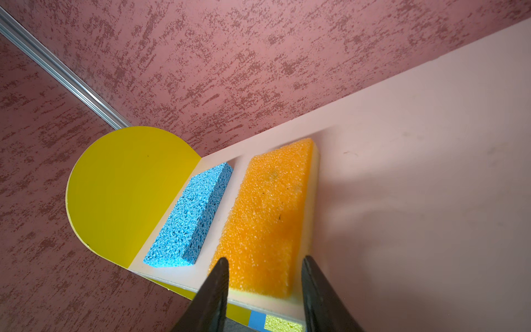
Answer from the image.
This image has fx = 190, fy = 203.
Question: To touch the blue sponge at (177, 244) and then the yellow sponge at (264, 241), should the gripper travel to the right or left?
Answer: right

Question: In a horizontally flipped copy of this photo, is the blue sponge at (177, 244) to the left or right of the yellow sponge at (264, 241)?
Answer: right

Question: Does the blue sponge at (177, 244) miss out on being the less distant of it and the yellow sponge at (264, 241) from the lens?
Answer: yes

